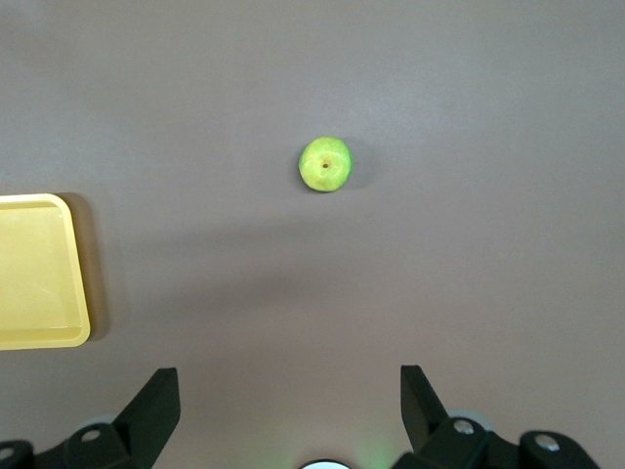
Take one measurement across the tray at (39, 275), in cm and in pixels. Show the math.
Actual span ≈ 27.2 cm
Opposite edges: (45, 194), (45, 347)
Span in the image = 347 - 194 = 153 px
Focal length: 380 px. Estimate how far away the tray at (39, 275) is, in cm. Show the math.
Distance from the camera = focal length · actual span / span in the image = 380 · 27.2 / 153 = 67.6 cm
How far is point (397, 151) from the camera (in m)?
0.591
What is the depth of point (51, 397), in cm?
70.5
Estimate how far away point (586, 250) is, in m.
0.610
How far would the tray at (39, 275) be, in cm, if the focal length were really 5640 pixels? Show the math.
Distance from the camera = focal length · actual span / span in the image = 5640 · 27.2 / 153 = 1002.7 cm
